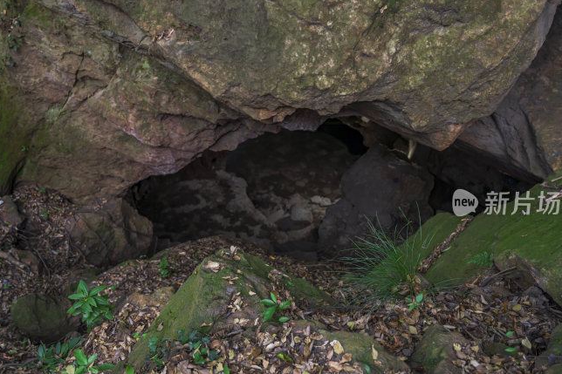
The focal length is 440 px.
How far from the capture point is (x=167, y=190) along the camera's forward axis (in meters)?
8.31

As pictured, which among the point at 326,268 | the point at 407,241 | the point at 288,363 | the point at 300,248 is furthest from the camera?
the point at 300,248

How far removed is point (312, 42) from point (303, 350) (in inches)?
97.3

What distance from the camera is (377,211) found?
24.2ft

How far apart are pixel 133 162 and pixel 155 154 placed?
17.6 inches

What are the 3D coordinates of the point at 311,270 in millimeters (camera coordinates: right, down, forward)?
(359, 996, 5137)

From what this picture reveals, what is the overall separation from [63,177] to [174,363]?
413 centimetres

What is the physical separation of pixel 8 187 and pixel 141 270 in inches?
79.8

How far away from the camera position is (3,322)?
4.27 meters

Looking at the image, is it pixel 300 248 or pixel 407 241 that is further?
pixel 300 248

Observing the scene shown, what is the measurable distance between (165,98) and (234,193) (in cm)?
394

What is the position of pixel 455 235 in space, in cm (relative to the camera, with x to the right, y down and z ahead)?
(160, 45, 393)

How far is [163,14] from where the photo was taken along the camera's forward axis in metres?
3.70

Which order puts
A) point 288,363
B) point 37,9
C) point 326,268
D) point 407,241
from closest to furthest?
point 288,363, point 407,241, point 37,9, point 326,268

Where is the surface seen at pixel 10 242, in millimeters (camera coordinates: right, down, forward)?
(-2999, 625, 4945)

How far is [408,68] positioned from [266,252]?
3088 mm

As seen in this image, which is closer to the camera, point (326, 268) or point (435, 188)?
point (326, 268)

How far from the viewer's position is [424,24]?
353 centimetres

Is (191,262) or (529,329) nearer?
(529,329)

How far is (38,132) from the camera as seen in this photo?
528 centimetres

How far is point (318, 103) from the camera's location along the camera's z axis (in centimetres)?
403

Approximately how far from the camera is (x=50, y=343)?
13.6 ft

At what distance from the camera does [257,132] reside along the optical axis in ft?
18.0
